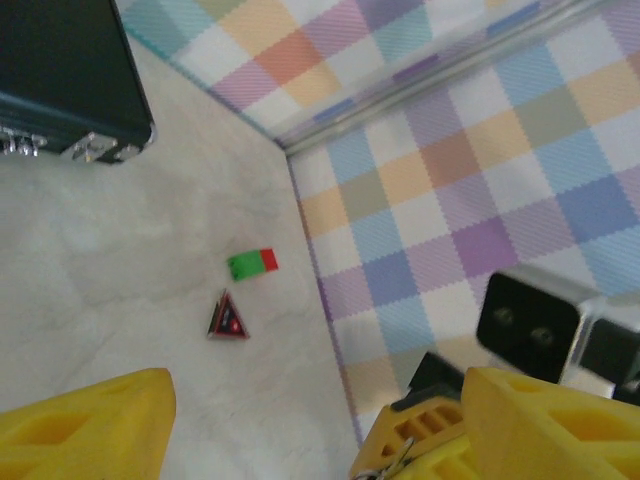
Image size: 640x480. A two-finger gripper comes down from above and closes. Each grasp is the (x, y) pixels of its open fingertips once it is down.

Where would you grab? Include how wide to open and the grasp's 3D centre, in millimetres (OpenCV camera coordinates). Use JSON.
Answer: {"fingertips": [[243, 247], [254, 284]], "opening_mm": 52, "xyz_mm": [-88, 33, 529]}

